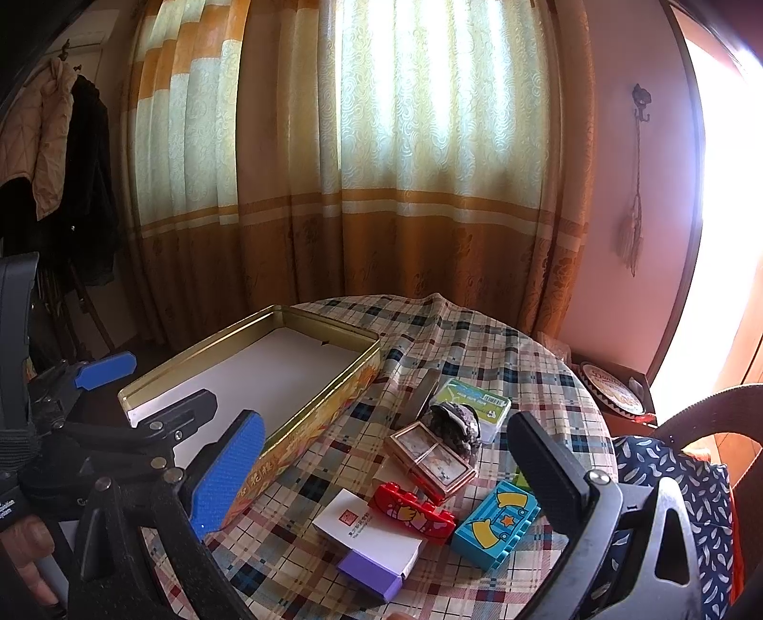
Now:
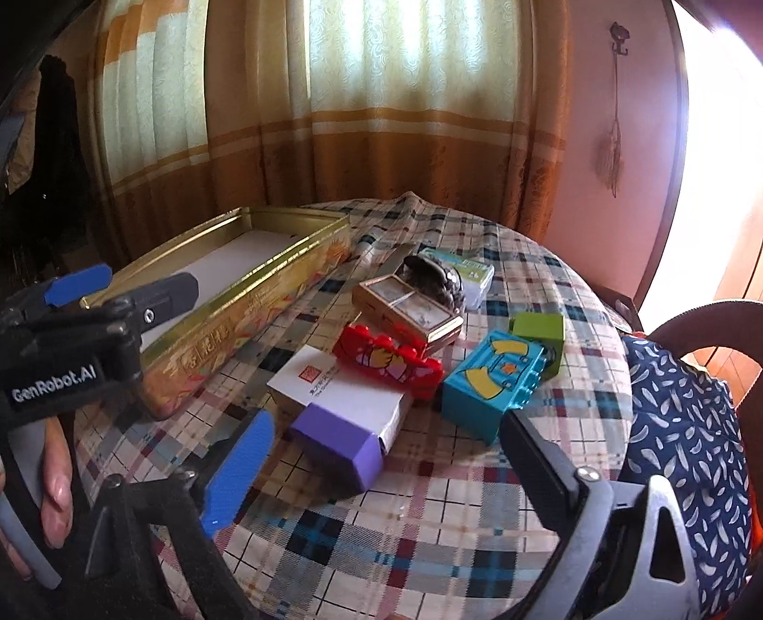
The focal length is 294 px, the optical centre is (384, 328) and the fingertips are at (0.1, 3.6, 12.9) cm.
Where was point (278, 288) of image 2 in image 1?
[314, 422]
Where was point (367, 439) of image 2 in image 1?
[394, 580]
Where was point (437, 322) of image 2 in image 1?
[455, 476]
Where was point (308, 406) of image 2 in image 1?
[349, 549]
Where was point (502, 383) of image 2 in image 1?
[500, 535]
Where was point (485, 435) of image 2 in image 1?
[482, 566]
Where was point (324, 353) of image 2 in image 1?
[359, 498]
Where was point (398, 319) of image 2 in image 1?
[422, 475]
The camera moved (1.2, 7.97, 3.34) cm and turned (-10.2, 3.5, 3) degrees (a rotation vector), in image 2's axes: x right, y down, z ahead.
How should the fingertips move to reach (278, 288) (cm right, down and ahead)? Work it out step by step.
In image 1: (314, 422)
Lens distortion: too large to triangulate
Depth by eye ≈ 24.0 cm
Right of the camera ≈ -9.2 cm
Down from the camera ≈ -3.5 cm
From the fingertips = (right, down, depth) - fingertips = (-9.2, -3.5, 24.0) - (0.1, 3.6, 12.9) = (-9.3, -7.1, 11.1) cm
Would the fingertips close on that exact spot? no
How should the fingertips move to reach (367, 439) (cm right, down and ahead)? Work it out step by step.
In image 1: (394, 580)
Lens distortion: too large to triangulate
Depth by eye ≈ 12.1 cm
Right of the camera ≈ -0.8 cm
Down from the camera ≈ 4.8 cm
From the fingertips = (right, down, depth) - fingertips = (-0.8, 4.8, 12.1) - (0.1, 3.6, 12.9) = (-0.9, 1.2, -0.8) cm
Would the fingertips close on that exact spot? yes
